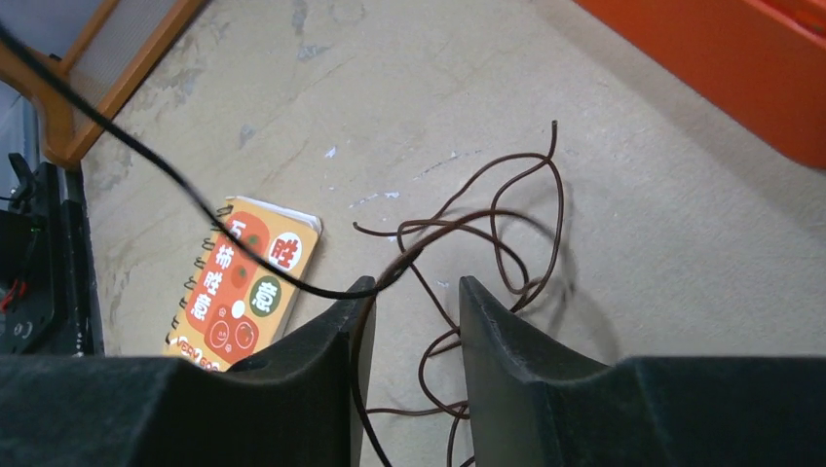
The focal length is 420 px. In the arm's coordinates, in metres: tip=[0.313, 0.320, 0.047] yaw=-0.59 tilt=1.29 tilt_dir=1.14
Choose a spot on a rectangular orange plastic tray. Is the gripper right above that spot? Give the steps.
Rectangular orange plastic tray: at (741, 48)
Going straight down, the gripper lands at: (458, 302)
Gap right in the picture ≈ 0.107 m
Gap up in the picture ≈ 0.057 m
Picture right, in the arm's axes = (cos(yaw), sin(yaw)) = (cos(-0.59), sin(-0.59)) = (0.831, -0.556)
Picture up, in the arm's axes = (-sin(yaw), cos(yaw)) = (0.556, 0.831)
Move = gap right * picture right + gap up * picture up = 0.107 * (0.831, -0.556) + 0.057 * (0.556, 0.831) = (0.121, -0.012) m
Target = tip + move = (0.313, 0.320) + (0.121, -0.012) = (0.434, 0.308) m
Distance to move = sqrt(0.121^2 + (-0.012)^2) = 0.122 m
Lined up (within 0.02 m)? 0.122 >= 0.02, so no
